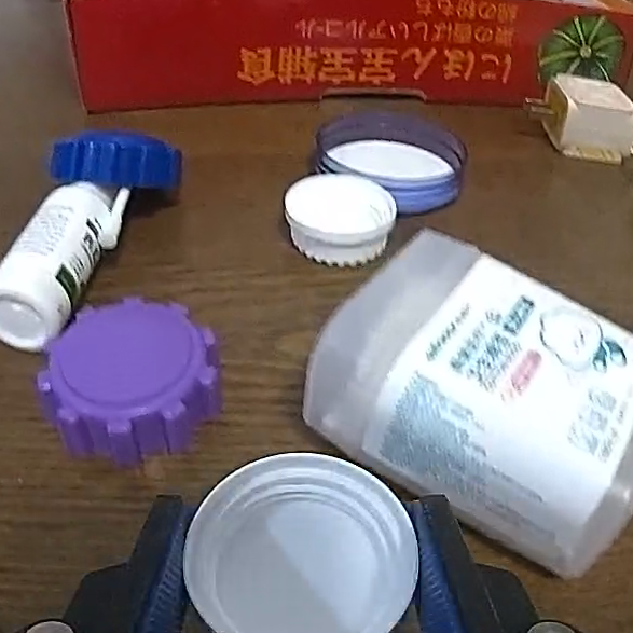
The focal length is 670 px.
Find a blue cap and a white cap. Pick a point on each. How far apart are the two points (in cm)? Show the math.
Blue cap: pixel (108, 160), depth: about 23.2 cm
White cap: pixel (342, 218), depth: about 23.7 cm
Gap in the image plane: about 8.9 cm
Depth gap = 23.7 - 23.2 = 0.5 cm
Distance = sqrt(gap in the image plane^2 + depth gap^2) = sqrt(8.9^2 + 0.5^2) = 8.9 cm
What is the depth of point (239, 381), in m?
0.200
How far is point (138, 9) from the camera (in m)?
0.298
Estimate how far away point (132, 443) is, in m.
0.170
